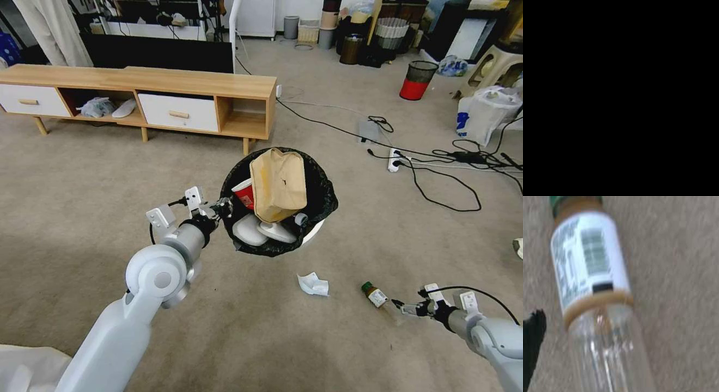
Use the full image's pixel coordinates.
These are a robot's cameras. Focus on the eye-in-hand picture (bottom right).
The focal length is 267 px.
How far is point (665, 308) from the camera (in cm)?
22.1
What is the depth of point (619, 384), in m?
0.163
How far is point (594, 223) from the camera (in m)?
0.179
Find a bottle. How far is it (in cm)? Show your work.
Position in the image: (604, 327)
Edges: (564, 324), (634, 312)
Size in the image = √((634 − 564)² + (324 − 312)²) = 71 px
True size ≈ 4.6 cm
Depth = focal length × true size / size in the image = 267 × 4.6 / 71 = 17.3 cm
